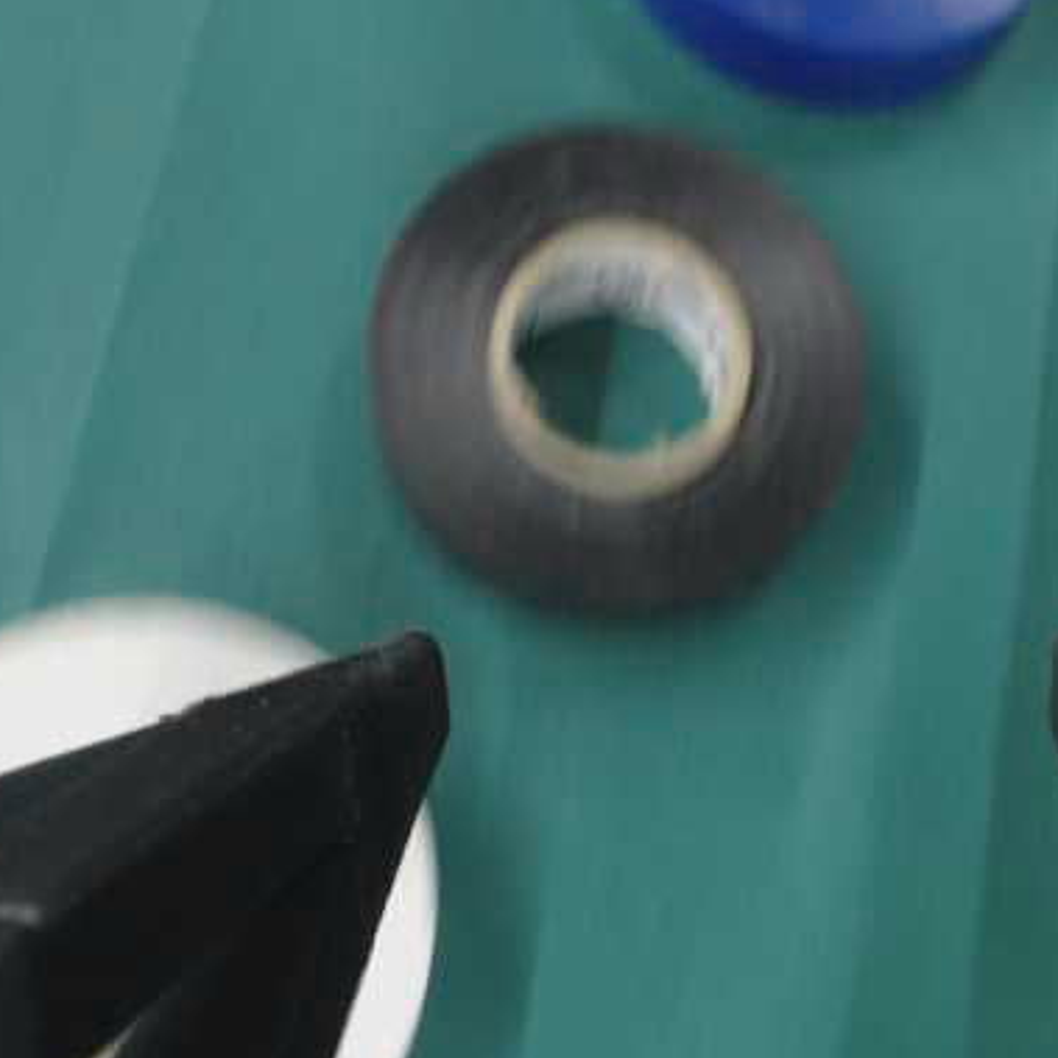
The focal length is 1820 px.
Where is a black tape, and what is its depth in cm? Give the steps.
Pixel: (554, 542)
Edges: (375, 371), (863, 371)
Apparent span = 863 - 375 = 488 px
Actual span ≈ 6.9 cm
Depth = focal length · actual span / apparent span = 1820 · 6.9 / 488 = 25.7 cm
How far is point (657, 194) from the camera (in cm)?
26.4
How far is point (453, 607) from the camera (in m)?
0.264
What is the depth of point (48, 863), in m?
0.090
